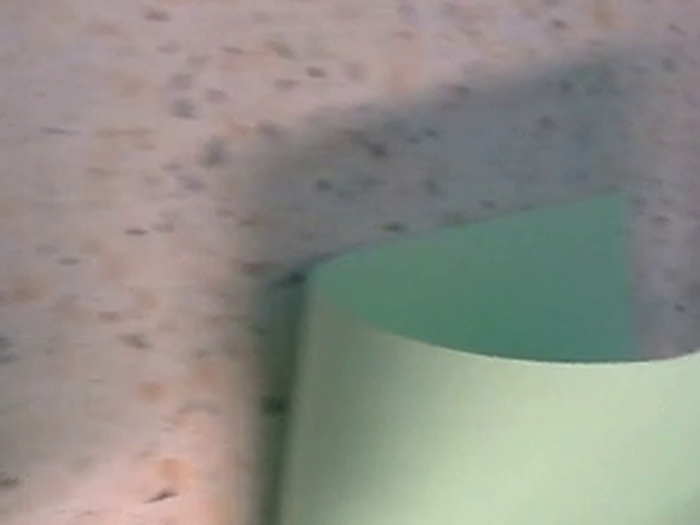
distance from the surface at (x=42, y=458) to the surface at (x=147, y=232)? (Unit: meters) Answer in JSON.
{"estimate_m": 0.03}
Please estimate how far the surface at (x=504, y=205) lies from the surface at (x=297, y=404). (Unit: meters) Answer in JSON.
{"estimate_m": 0.05}
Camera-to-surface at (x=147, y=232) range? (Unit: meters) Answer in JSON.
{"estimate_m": 0.12}
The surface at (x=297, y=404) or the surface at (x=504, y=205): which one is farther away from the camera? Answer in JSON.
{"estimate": "surface at (x=504, y=205)"}
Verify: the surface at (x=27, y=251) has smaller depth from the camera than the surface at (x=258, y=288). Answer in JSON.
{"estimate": true}
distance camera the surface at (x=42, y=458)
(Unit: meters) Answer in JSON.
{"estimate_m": 0.11}
